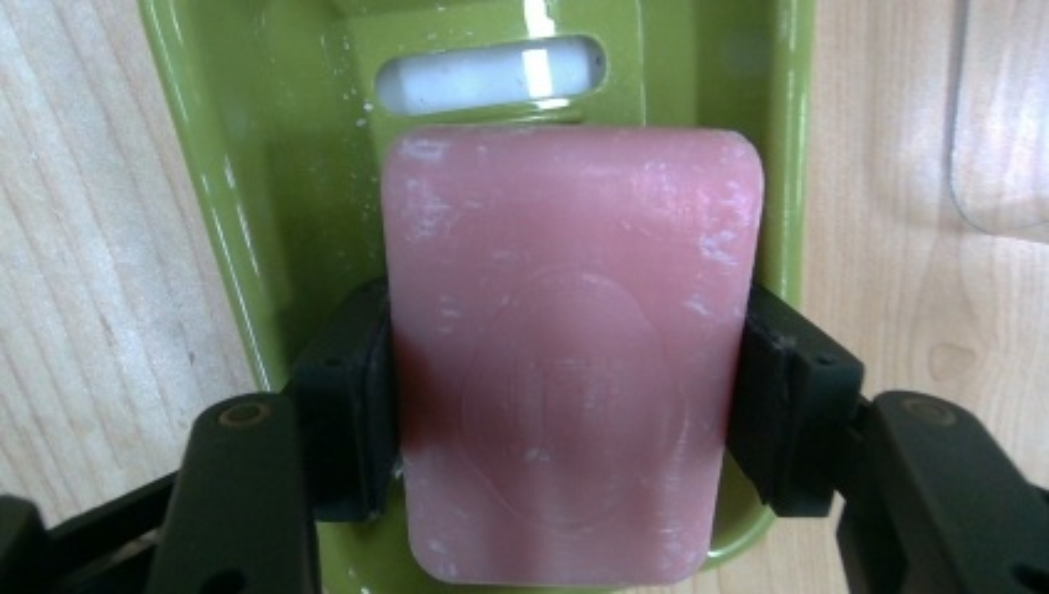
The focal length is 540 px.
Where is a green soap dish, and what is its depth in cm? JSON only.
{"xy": [270, 65], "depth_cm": 8.5}
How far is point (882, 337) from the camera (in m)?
0.139
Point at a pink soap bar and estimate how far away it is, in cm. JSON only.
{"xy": [572, 231], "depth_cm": 6.3}
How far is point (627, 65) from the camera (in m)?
0.102
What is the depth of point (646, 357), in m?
0.067
